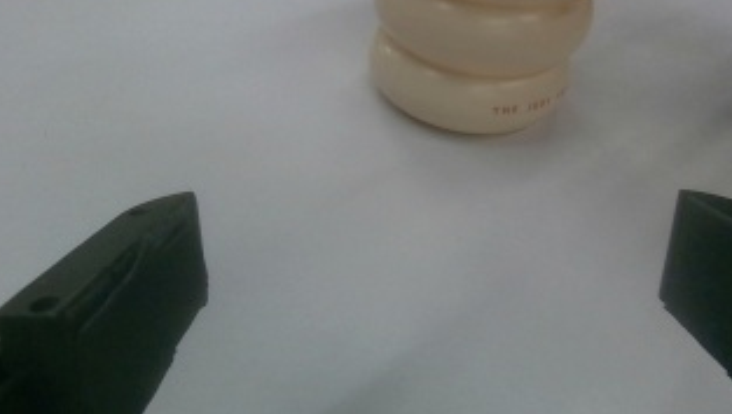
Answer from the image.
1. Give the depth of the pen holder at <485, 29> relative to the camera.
around 20.0 centimeters
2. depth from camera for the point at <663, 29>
around 34.2 centimeters
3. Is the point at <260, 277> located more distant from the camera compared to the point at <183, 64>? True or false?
false
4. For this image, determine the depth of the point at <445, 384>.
around 15.9 centimeters
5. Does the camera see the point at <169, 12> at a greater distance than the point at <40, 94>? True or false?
true
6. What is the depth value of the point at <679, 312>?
around 8.7 centimeters
